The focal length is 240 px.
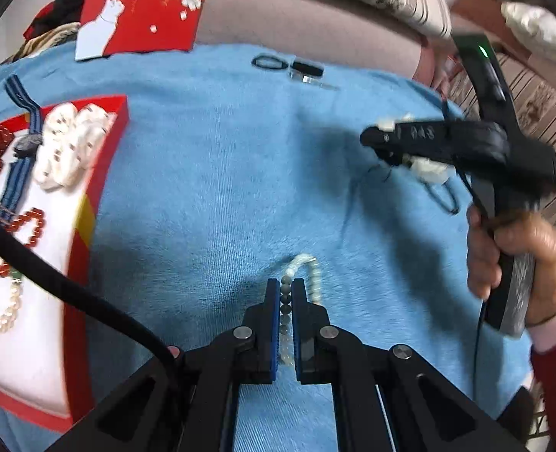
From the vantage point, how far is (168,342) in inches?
4.27

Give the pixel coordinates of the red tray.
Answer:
(53, 240)

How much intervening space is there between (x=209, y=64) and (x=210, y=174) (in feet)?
0.725

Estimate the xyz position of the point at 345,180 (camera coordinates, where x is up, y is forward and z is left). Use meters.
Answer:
(0.042, 0.212, -0.063)

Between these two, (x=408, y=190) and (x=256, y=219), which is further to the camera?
(x=408, y=190)

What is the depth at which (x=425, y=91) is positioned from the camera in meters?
0.444

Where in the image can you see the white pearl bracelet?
(312,275)

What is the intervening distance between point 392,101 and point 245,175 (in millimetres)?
359

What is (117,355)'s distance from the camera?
3.71 inches

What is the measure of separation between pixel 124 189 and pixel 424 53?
0.715 metres

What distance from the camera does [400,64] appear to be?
0.432m

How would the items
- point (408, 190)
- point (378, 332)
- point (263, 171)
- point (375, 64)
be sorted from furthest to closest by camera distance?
point (375, 64) → point (408, 190) → point (263, 171) → point (378, 332)

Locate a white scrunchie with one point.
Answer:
(68,145)

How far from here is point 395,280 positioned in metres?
0.170

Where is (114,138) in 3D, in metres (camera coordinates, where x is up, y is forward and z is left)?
(0.072, 0.153, 0.138)

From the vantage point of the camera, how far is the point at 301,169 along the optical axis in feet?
0.657

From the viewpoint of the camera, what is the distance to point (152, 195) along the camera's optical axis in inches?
5.97

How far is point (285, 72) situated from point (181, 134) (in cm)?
20.7

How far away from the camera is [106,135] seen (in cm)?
13.2

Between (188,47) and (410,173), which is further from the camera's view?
(188,47)

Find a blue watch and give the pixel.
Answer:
(18, 175)

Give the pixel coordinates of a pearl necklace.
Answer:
[0,313]
